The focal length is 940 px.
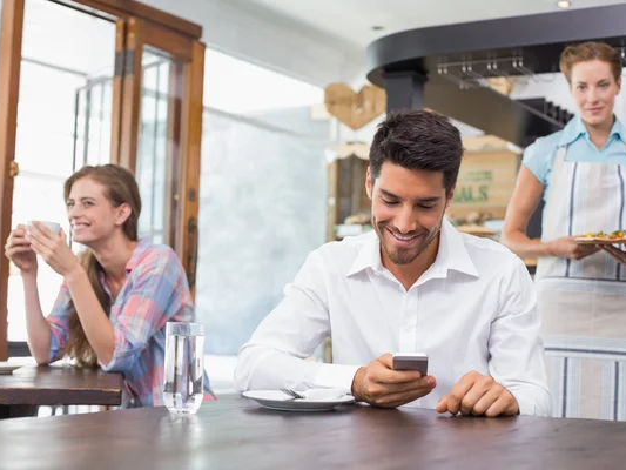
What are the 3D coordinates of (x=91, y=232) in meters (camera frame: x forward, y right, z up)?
(3.01, -0.71, 0.01)

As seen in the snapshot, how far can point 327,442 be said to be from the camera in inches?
50.1

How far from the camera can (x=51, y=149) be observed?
14.4ft

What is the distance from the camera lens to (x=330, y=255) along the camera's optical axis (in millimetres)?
2148

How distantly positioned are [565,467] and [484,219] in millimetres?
6898

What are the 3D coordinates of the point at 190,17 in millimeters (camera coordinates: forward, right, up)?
(7438, -967, 1724)

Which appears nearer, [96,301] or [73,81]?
[96,301]

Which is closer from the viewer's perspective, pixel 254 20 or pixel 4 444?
pixel 4 444

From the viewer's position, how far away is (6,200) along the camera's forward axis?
4.15 m

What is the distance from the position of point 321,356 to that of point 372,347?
21.6ft

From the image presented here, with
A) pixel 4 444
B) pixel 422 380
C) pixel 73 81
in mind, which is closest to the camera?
pixel 4 444

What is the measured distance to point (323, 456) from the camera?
3.79ft

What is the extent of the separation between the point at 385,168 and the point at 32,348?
4.93 ft

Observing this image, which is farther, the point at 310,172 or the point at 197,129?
the point at 310,172

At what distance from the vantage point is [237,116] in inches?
353

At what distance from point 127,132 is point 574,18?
7.64 feet

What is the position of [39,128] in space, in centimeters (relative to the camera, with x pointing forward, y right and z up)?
(434, -126, 49)

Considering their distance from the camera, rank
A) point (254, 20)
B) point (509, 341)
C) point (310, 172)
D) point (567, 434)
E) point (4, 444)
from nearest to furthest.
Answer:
point (4, 444) < point (567, 434) < point (509, 341) < point (254, 20) < point (310, 172)

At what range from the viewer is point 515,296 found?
204 centimetres

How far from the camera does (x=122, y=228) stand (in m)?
3.09

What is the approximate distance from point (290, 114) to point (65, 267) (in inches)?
272

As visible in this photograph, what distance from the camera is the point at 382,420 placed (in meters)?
1.54

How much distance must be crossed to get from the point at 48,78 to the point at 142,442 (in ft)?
11.4
